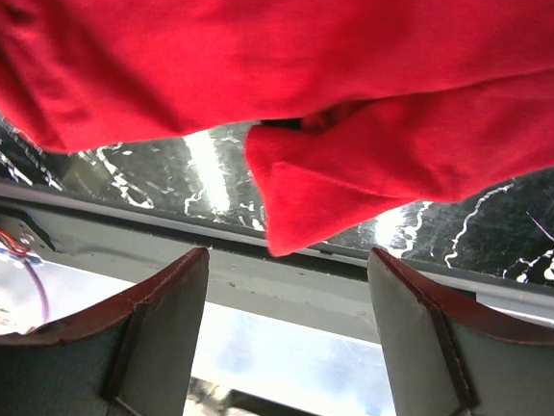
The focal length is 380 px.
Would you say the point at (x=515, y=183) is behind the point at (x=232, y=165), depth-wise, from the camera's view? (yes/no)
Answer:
No
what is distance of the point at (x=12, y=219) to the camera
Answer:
16.2 inches
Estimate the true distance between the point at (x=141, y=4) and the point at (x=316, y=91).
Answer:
3.5 inches
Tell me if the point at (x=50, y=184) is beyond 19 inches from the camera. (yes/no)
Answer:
No
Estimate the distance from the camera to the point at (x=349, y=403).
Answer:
24.0 inches
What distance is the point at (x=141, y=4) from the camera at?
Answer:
6.7 inches
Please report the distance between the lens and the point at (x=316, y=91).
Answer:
6.6 inches
